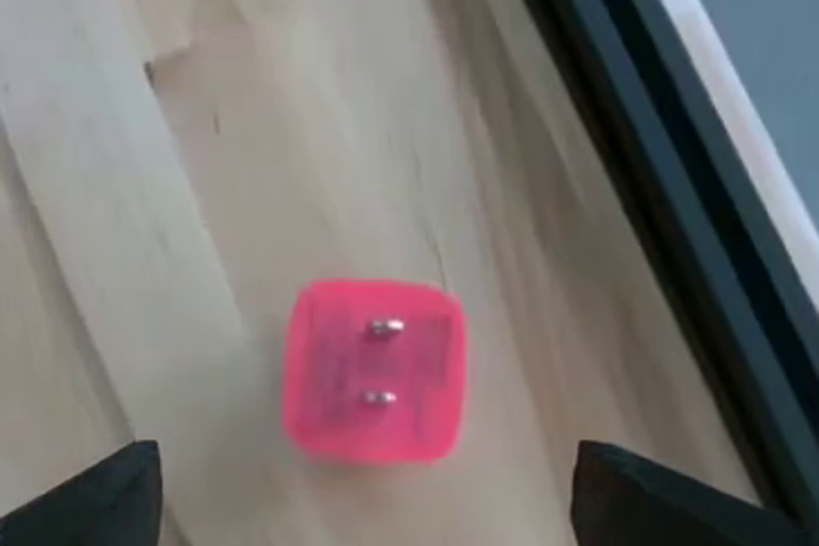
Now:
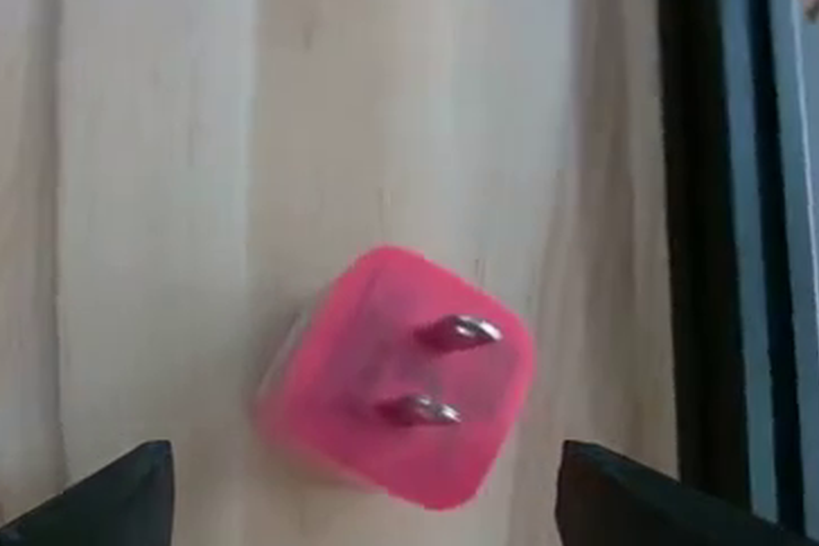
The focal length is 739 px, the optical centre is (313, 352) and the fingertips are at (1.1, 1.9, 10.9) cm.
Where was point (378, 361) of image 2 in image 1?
[343, 369]
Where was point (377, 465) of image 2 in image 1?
[372, 446]
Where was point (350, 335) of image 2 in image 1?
[313, 358]
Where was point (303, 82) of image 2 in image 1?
[227, 162]
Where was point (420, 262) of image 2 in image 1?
[344, 284]
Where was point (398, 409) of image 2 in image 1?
[369, 400]
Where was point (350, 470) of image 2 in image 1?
[358, 456]
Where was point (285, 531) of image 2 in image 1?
[358, 513]
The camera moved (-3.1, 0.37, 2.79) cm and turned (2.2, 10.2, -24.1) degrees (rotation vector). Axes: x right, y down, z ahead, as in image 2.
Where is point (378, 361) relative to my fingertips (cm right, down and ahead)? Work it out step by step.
In image 1: (343, 369)
Lens distortion: small
With the camera's turn undone = (343, 369) rotated by (-2.2, -10.2, 24.1) degrees = (199, 380)
Disparity in x = 199 - 378 = -179 px
Pixels from centre = 199 - 313 = -114 px
Depth = (focal length * move right - pixels from centre * move ahead) / disparity = (739 * (-3.1) - (-114) * 2.79) / (-179) = (-2290.9 - (-318.06)) / (-179) = -1972.84 / (-179) = 11.0 cm
Right of the camera = (x - centre x) * depth / focal length = (378 - 313) * 11.0 / 739 = 1.0 cm
Down from the camera = (y - centre y) * depth / focal length = (361 - 352) * 11.0 / 739 = 0.1 cm
From the fingertips = (right, down, depth) - fingertips = (1.0, 0.1, 11.0) - (1.1, 1.9, 10.9) = (-0.1, -1.8, 0.1) cm
Would closing now pinch that exact spot? maybe
